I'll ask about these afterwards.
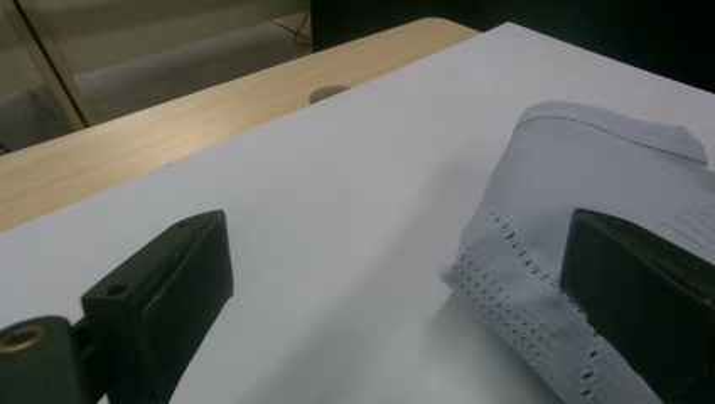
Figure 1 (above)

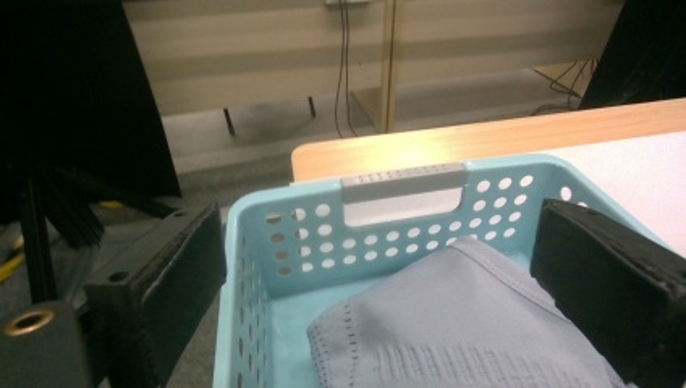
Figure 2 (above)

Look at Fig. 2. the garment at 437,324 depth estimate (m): 0.16
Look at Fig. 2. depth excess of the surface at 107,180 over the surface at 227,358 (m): 0.93
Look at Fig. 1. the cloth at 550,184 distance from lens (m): 0.14
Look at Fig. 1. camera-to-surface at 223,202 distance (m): 0.20
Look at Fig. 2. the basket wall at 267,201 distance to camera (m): 0.20
